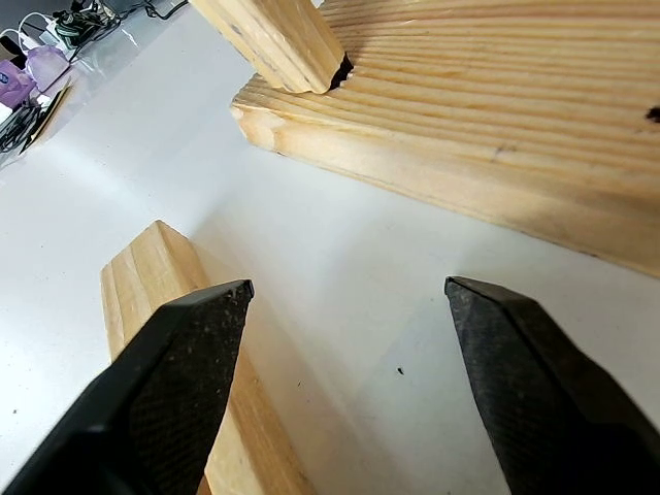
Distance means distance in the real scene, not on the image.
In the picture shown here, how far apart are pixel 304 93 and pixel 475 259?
0.362 ft

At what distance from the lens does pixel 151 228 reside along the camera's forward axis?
0.490 ft

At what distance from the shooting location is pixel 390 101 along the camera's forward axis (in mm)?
123

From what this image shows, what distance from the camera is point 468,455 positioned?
7.9cm

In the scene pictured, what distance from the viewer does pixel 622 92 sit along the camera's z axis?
3.30 inches

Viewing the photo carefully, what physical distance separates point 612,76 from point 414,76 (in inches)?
2.53

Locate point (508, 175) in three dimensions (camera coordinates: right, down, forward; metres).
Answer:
(0.050, -0.027, 0.091)

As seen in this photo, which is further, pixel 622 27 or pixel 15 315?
pixel 15 315

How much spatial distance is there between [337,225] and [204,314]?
79 mm

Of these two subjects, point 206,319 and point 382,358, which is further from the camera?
point 382,358

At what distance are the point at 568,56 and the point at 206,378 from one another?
0.463 feet

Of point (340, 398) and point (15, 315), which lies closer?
point (340, 398)

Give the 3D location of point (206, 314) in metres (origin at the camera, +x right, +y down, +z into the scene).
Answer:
(-0.031, 0.011, 0.073)

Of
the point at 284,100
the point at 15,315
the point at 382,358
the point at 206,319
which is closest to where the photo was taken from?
the point at 206,319

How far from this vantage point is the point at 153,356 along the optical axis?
0.057 metres

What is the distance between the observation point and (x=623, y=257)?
85mm

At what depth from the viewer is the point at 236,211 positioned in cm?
17.5

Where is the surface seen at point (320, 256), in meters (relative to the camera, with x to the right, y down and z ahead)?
(-0.008, -0.005, 0.134)

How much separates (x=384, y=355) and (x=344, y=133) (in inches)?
3.49

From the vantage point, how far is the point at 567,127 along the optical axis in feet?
0.281

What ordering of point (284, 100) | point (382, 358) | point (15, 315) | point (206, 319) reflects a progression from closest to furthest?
point (206, 319) → point (382, 358) → point (284, 100) → point (15, 315)

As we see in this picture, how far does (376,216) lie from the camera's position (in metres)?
0.132
